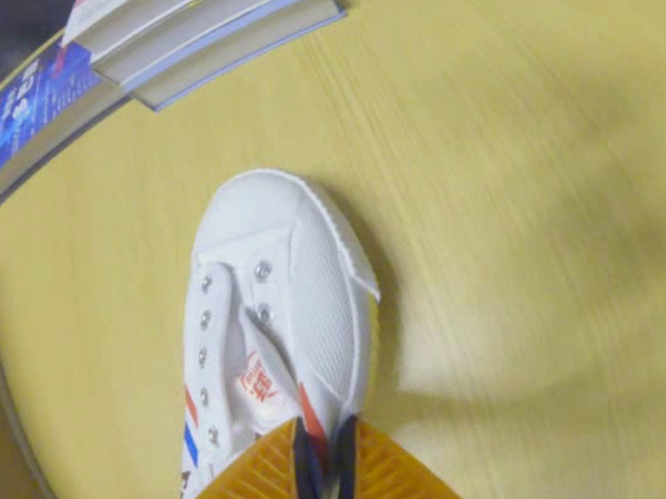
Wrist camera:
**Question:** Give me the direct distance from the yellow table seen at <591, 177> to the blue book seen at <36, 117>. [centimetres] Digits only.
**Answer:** 44.1

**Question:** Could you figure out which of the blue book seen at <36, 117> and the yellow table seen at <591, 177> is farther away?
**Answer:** blue book

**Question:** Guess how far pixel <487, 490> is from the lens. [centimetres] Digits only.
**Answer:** 16.8

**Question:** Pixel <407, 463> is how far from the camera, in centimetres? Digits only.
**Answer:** 10.8

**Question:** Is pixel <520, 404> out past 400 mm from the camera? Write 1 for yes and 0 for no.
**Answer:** 0

